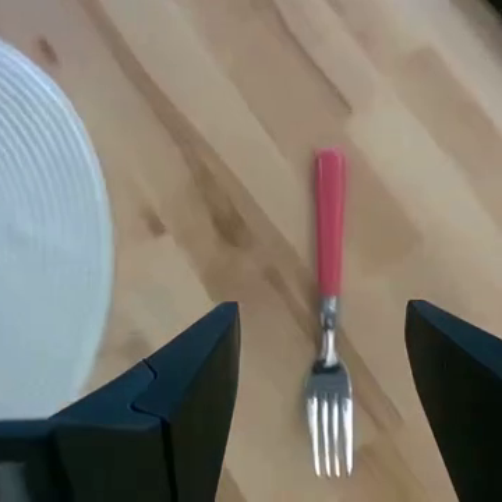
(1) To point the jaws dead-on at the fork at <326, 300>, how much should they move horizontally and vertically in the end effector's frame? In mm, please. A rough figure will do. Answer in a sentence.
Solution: It's 11 millimeters right and 70 millimeters down.
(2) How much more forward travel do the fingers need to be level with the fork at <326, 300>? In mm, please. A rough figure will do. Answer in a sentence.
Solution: The fork at <326, 300> is 152 millimeters ahead.
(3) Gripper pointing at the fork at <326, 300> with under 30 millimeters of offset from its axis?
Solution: No
